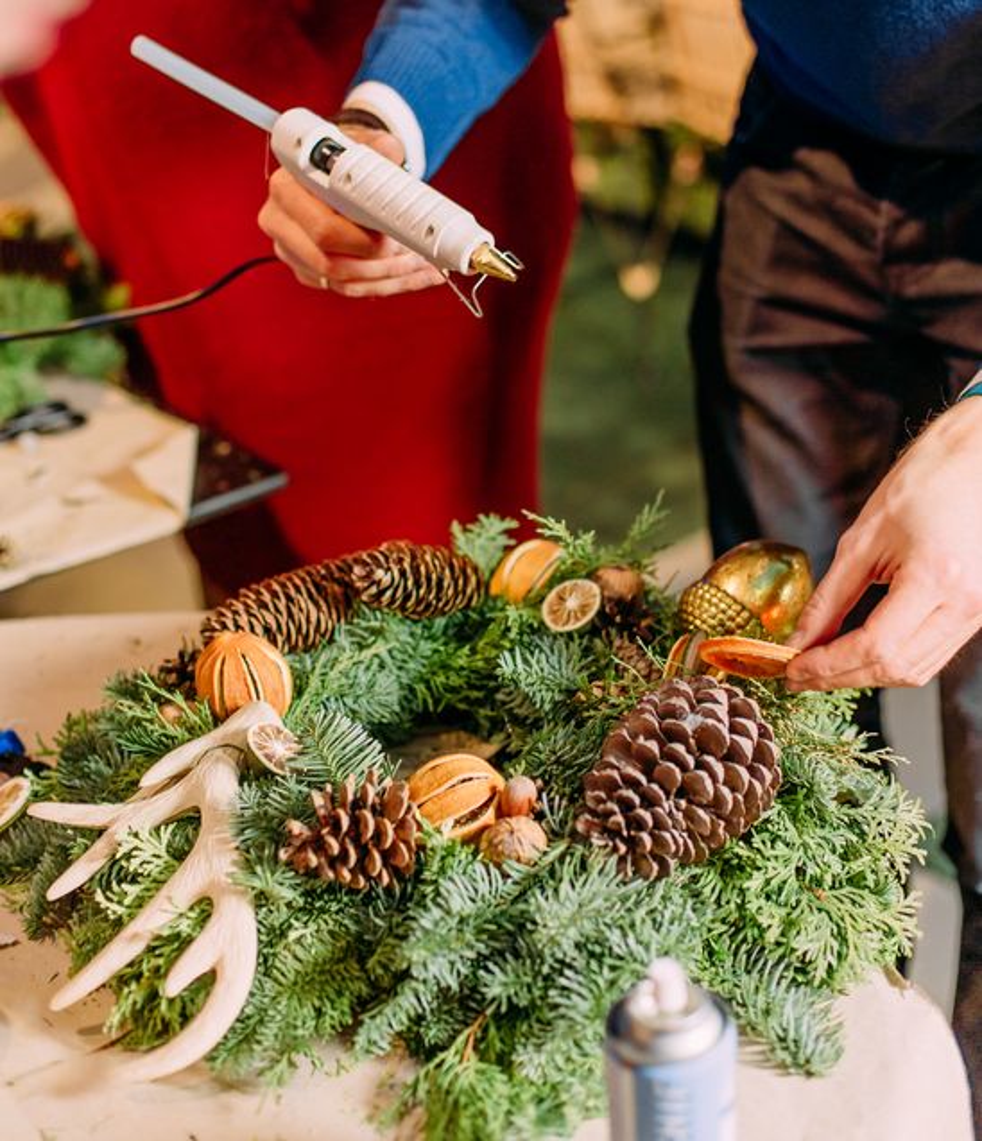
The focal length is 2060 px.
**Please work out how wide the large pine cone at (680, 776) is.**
8.9 cm

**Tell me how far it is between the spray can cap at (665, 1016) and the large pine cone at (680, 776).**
19.0 cm

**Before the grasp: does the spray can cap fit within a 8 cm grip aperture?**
Yes

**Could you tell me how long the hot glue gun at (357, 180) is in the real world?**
27.9 cm

